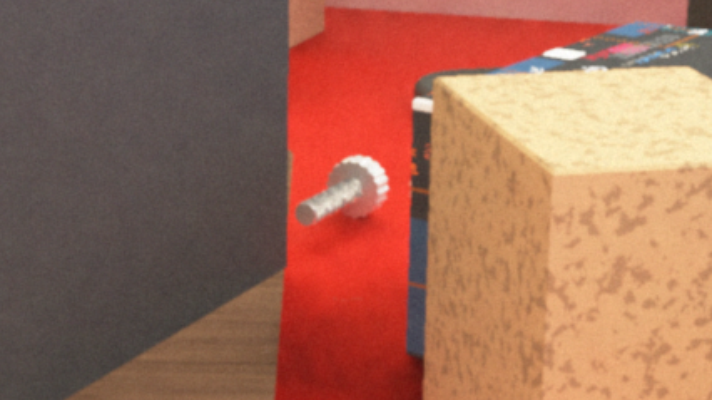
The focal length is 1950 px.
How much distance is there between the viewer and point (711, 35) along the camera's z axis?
57.7cm

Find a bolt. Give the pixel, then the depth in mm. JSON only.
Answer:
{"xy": [346, 191], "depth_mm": 623}

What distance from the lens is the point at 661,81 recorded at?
41.7 cm

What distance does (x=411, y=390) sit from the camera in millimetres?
495

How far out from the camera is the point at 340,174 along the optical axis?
2.079ft

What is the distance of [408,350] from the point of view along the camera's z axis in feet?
1.70

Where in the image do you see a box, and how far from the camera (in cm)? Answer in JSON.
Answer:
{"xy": [630, 337], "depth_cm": 36.1}

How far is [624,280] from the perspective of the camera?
35.8cm
